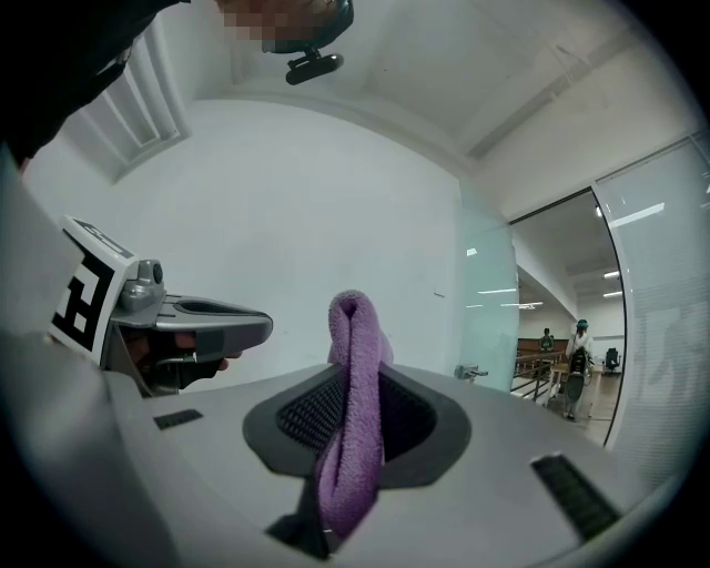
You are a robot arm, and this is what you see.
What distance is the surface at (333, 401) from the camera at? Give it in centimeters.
The surface at (333, 401) sits about 8.1 centimeters away.

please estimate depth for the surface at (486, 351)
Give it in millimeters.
Estimated at 970 millimeters.

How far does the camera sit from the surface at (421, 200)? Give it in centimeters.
Depth: 100.0 centimeters.

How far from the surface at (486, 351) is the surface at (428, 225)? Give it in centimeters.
About 96.8 centimeters, straight-line.

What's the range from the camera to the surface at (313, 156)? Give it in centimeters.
The surface at (313, 156) sits about 80.6 centimeters away.

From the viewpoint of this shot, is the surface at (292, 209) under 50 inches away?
Yes

